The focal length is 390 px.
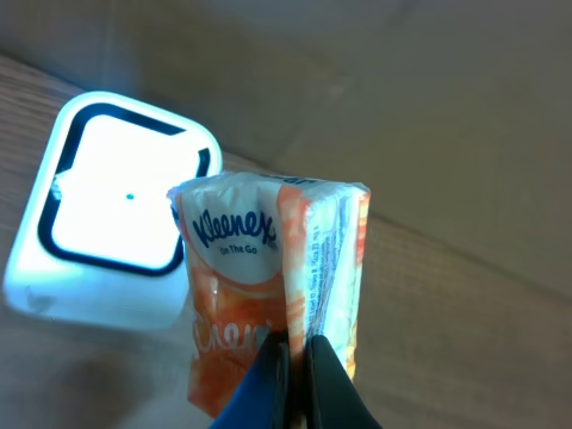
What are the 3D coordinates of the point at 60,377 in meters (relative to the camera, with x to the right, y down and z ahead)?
(-0.133, 0.096, 0.233)

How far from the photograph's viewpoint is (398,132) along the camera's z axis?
0.279m

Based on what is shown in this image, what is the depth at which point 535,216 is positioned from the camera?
13.13 inches

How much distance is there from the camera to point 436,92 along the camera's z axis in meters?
0.240

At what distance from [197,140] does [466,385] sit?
33.0cm

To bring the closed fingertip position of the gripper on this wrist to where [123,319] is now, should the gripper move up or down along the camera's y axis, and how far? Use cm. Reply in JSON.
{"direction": "down", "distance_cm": 2.6}

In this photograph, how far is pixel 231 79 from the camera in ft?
0.883

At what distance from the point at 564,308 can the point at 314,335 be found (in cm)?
51.1

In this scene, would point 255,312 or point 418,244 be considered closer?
point 255,312

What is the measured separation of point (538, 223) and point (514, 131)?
5.24 inches

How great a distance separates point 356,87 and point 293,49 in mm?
48

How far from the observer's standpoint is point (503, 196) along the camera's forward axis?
0.318 m

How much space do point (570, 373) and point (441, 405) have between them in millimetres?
207

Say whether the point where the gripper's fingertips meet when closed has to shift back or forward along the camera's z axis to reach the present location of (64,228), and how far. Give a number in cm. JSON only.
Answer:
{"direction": "forward", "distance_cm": 10.3}

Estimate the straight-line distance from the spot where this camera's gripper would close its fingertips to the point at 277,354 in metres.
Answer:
0.017

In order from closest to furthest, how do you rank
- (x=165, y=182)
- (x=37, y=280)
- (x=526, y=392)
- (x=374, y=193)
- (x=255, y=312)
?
(x=255, y=312)
(x=37, y=280)
(x=165, y=182)
(x=374, y=193)
(x=526, y=392)

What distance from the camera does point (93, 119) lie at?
0.671 feet

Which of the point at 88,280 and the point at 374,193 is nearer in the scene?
the point at 88,280

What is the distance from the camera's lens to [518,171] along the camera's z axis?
0.287 meters

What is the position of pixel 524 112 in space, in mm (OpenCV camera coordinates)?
(152, -65, 238)

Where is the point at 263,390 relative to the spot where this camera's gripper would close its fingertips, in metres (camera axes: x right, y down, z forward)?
(-0.007, -0.005, -0.029)

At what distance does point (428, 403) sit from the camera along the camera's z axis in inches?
13.13

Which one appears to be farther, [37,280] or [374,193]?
[374,193]

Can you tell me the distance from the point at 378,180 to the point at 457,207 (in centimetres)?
8.1

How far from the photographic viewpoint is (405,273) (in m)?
0.372

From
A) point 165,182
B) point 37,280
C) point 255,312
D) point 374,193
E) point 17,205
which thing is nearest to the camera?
point 255,312

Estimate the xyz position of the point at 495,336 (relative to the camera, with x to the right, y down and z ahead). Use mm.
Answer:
(220, 128, 394)
